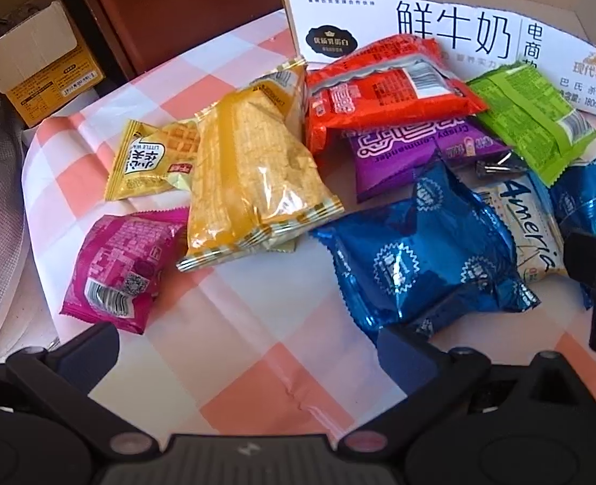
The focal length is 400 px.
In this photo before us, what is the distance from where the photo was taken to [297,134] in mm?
216

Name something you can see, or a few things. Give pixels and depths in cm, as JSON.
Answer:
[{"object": "open cardboard box", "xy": [33, 47], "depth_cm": 35.1}, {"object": "large yellow wafer packet", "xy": [253, 176], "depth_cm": 17.9}, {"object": "checked tablecloth", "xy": [253, 353], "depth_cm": 19.4}, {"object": "pink packet", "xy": [124, 267], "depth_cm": 19.2}]

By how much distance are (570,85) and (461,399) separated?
0.265m

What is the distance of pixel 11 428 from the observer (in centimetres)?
5.2

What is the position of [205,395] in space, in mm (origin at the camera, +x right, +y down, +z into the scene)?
(-45, 77, 186)

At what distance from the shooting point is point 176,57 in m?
0.361

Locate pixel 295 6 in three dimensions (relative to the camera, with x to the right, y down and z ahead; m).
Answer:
(0.003, -0.177, 0.266)

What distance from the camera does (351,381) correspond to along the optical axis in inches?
7.16

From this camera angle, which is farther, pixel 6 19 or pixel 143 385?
pixel 6 19

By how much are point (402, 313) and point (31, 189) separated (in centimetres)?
31.4

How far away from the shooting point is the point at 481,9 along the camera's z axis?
212 mm

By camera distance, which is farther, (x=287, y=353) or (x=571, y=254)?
(x=287, y=353)

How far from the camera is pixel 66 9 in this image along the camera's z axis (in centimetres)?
36.0

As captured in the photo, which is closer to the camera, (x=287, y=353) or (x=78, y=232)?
(x=287, y=353)

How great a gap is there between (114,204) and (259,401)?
0.547 ft

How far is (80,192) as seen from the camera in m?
0.267

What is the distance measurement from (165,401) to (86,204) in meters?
0.159

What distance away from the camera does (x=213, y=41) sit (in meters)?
0.359
